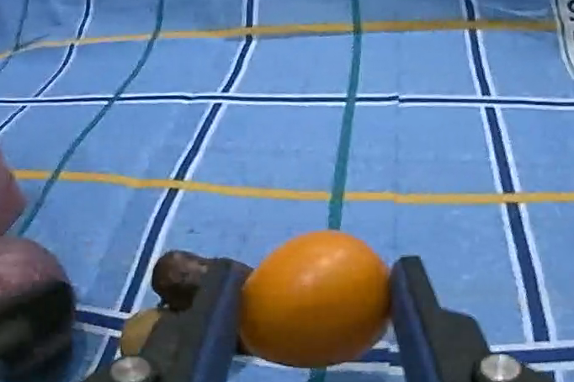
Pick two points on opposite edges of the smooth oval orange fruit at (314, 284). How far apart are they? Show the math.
True size ≈ 3.3 cm
Endpoints: (314, 231), (314, 368)
Apparent size = 368 - 231 = 137 px
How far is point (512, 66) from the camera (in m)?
0.30
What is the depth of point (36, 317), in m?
0.12
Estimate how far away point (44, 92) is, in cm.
34.8
